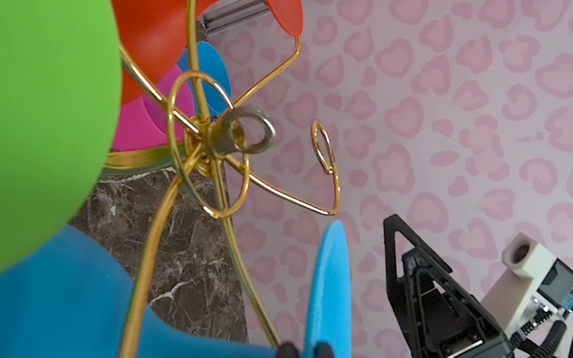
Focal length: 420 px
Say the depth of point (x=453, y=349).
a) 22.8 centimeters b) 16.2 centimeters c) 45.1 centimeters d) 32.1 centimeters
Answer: d)
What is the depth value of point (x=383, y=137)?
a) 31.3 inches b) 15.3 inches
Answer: a)
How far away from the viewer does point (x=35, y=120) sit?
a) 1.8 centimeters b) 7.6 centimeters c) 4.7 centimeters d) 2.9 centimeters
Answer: b)
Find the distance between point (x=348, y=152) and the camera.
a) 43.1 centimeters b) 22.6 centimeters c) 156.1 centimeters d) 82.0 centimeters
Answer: d)
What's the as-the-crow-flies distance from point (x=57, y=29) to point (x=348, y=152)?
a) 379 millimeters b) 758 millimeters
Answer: b)
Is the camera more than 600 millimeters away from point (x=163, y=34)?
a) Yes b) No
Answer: b)
